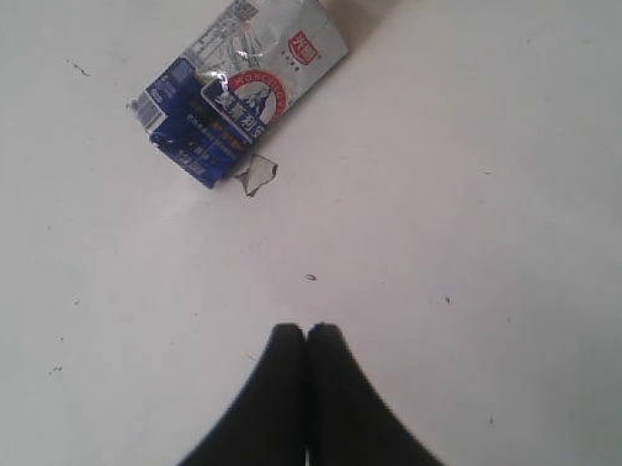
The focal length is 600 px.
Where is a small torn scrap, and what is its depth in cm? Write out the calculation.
Pixel: (262, 171)
Edge pixels: (244, 187), (271, 160)
Apparent size = sqrt((271 - 244)**2 + (187 - 160)**2) = 38 px
Actual size ~ 1.8 cm
Depth = focal length * actual size / apparent size = 600 * 1.8 / 38 = 28.4 cm
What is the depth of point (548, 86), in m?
0.229
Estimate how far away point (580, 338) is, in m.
0.180
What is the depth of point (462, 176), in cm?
22.9
